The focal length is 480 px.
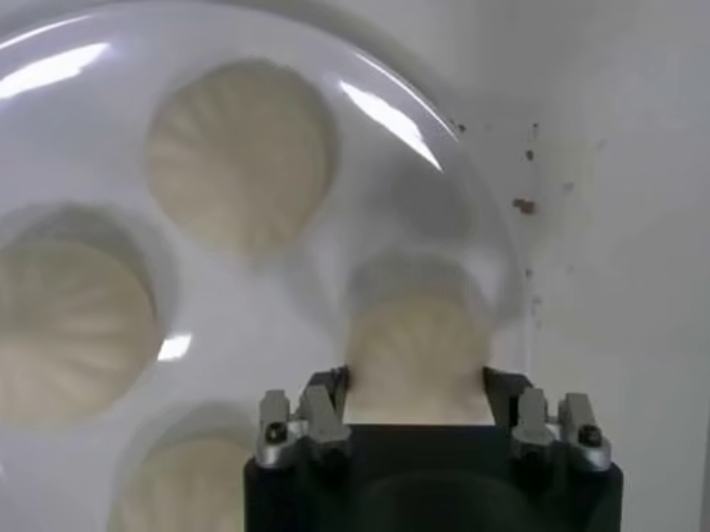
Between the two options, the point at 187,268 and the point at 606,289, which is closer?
the point at 187,268

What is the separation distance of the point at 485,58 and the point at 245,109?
138mm

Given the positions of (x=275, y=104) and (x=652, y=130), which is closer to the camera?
(x=275, y=104)

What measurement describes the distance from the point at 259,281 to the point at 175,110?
0.288ft

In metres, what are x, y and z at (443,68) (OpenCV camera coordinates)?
(0.049, -0.110, 0.264)

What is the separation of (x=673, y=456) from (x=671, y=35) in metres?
0.273

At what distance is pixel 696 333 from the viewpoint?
0.298m

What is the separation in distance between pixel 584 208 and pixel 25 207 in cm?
29.3

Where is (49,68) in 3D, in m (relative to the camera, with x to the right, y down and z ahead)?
(-0.130, -0.084, 0.216)

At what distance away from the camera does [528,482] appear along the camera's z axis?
0.138 m

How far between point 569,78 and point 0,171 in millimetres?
295

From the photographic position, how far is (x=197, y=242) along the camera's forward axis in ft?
0.777

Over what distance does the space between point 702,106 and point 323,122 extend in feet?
0.811

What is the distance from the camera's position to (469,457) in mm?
149

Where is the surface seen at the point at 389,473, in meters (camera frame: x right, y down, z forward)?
(0.011, 0.062, 0.142)

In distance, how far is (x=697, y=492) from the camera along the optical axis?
30.5cm

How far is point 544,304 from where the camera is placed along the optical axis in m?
0.281

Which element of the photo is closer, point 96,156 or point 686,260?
point 96,156

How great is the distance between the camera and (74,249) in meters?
0.222

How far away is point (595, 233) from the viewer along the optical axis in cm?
28.4

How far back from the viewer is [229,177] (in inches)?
8.79
